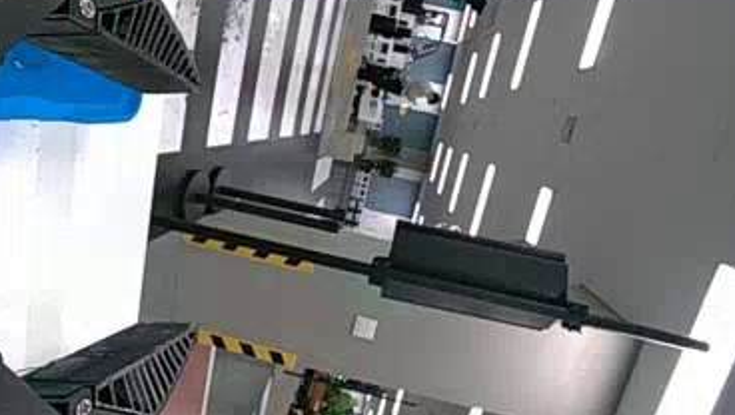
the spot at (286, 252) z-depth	1.70m
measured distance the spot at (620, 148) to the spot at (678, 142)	0.62m
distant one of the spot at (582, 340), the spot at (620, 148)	the spot at (620, 148)
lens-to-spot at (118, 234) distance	0.55m
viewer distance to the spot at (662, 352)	2.26m
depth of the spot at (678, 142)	2.56m
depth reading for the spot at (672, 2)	2.96m
